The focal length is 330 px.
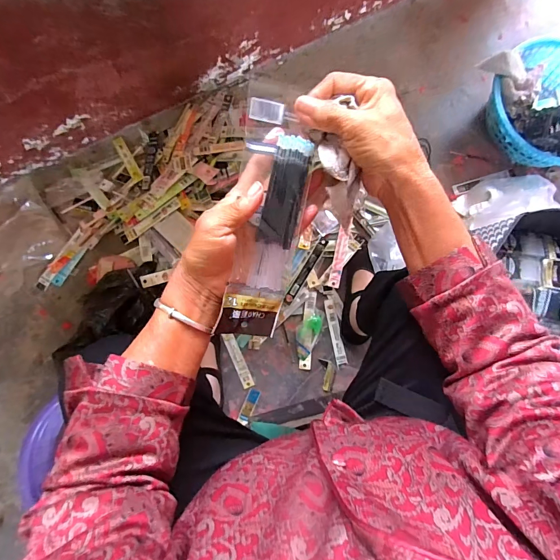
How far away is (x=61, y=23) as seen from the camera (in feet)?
1.900

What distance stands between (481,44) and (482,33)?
0.038 meters

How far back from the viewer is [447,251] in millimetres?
280

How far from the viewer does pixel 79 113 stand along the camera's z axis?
0.749 meters

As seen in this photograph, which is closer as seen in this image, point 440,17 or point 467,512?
point 467,512

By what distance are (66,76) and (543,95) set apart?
1.187 m

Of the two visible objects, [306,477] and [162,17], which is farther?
[162,17]

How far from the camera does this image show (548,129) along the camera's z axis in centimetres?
77.9

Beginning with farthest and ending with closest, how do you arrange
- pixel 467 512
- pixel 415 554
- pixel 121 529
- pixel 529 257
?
pixel 529 257, pixel 121 529, pixel 467 512, pixel 415 554

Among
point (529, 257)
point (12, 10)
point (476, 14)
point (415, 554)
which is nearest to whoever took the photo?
point (415, 554)

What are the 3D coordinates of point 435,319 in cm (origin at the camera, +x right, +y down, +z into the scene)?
(14.2, 3.6, 30.6)

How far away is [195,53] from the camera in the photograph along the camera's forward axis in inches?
29.88

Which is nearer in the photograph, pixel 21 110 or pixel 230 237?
pixel 230 237

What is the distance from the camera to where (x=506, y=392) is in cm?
25.7

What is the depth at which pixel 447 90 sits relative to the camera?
0.911 m

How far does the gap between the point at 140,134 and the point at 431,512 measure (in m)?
0.948

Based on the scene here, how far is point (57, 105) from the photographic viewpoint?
705 millimetres

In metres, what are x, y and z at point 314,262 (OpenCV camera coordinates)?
(0.081, -0.040, 0.782)

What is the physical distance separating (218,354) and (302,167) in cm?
55.0

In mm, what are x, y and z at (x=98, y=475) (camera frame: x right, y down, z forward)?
(-135, 145, 248)

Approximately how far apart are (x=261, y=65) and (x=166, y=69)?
0.860 ft

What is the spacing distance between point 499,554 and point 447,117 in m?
0.988

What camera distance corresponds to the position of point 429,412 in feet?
1.185
